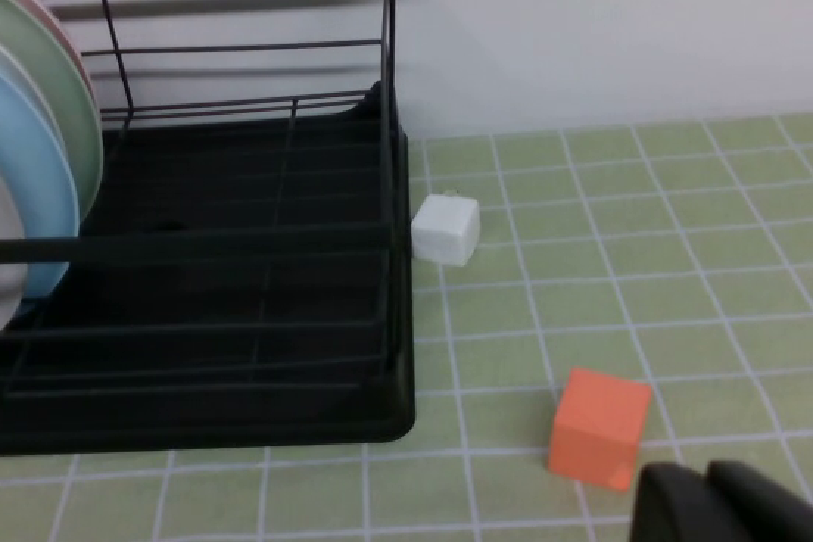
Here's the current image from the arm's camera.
Q1. How wide do my fingers need to spread to hold the orange cube at (598,424) in cm? Answer in JSON.
A1. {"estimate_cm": 3.7}

